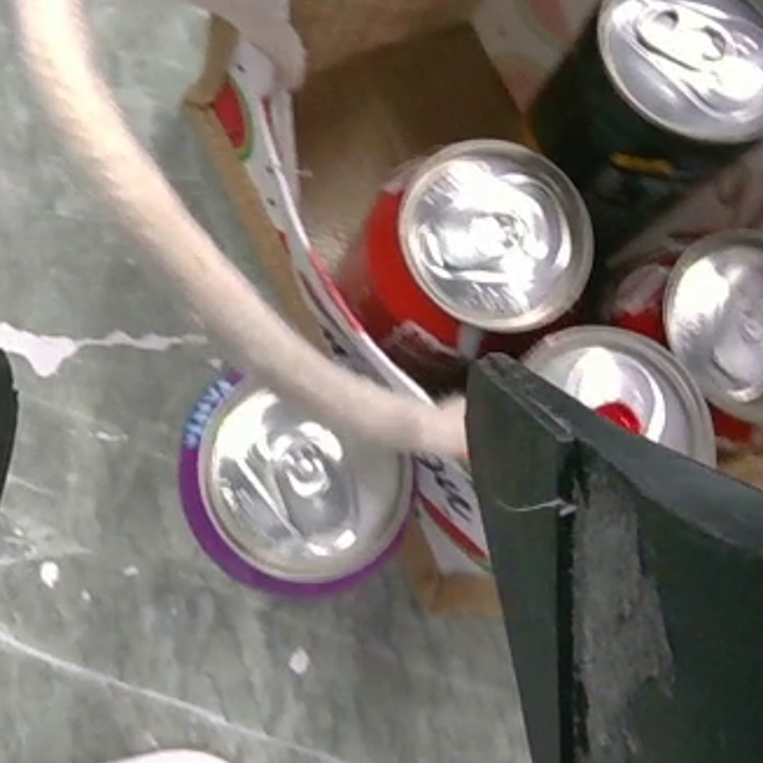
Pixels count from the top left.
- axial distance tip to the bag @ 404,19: 7.0 inches
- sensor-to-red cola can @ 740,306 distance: 10.0 inches
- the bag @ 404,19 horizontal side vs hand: right
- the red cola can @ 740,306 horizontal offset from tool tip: right by 5.2 inches
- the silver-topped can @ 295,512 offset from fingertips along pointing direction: 0.6 inches
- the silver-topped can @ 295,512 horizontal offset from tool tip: right by 0.3 inches
